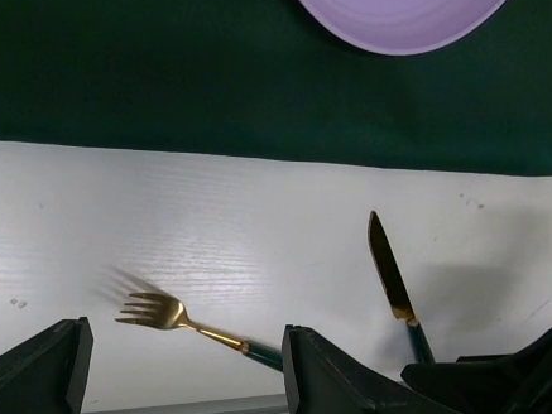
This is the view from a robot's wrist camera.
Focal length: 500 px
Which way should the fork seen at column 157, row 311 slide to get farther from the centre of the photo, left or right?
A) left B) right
A) left
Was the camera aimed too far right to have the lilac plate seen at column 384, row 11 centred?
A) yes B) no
B) no
